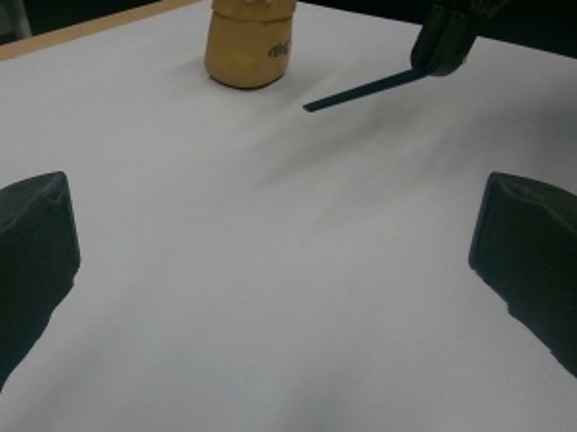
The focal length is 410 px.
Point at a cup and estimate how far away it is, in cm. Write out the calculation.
Pixel: (250, 35)
Opposite edges: (210, 26), (289, 36)
Size in pixels = sqrt((289 - 210)^2 + (36 - 26)^2) = 80 px
True size ≈ 7.0 cm
Depth = focal length * true size / size in pixels = 410 * 7.0 / 80 = 35.9 cm
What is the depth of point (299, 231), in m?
0.233
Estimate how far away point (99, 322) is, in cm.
18.1
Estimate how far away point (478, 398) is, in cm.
16.1
